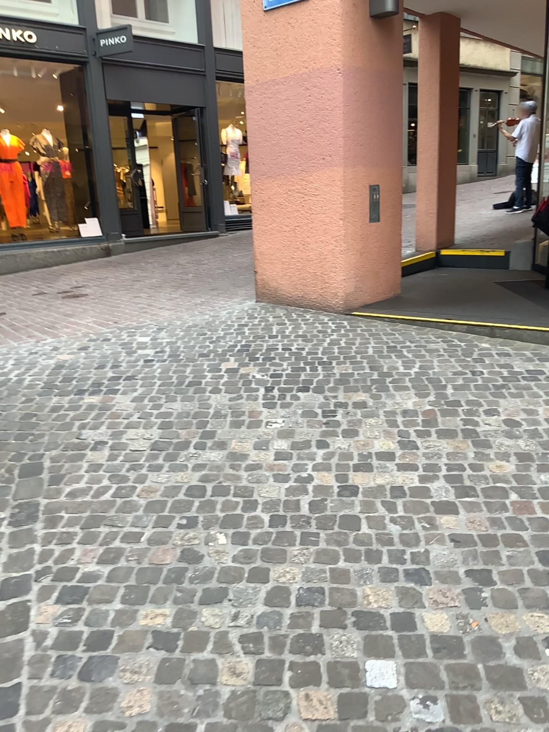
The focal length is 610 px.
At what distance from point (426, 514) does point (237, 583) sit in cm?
81

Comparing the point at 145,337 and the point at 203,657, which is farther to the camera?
the point at 145,337

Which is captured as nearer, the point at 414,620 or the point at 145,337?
the point at 414,620

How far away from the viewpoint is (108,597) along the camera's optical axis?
6.85 ft

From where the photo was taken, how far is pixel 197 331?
16.1 ft

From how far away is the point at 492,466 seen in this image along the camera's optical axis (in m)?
2.73

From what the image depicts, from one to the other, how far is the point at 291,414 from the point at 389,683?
175 centimetres

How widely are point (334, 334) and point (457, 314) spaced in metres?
1.02

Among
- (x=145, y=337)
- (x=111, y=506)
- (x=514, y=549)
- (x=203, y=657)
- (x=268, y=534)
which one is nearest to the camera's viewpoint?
(x=203, y=657)

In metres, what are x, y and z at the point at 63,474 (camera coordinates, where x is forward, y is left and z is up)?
(2.89, 1.00, -0.55)

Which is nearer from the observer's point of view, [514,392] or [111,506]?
[111,506]

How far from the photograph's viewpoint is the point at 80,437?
10.6 ft

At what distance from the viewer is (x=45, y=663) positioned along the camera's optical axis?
73.1 inches

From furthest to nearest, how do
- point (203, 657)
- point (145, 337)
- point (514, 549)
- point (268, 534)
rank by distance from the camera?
1. point (145, 337)
2. point (268, 534)
3. point (514, 549)
4. point (203, 657)

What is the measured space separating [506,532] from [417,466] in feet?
1.86

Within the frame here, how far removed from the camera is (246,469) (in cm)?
283

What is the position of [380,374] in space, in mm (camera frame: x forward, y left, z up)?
(3797, -666, -104)

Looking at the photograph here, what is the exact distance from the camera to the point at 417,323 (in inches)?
186

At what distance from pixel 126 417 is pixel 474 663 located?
7.37ft

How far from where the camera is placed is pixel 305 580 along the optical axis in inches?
83.0

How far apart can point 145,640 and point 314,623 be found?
1.74 feet

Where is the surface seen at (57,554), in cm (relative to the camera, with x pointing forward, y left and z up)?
(233, 82, -75)

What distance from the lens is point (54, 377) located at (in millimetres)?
4070
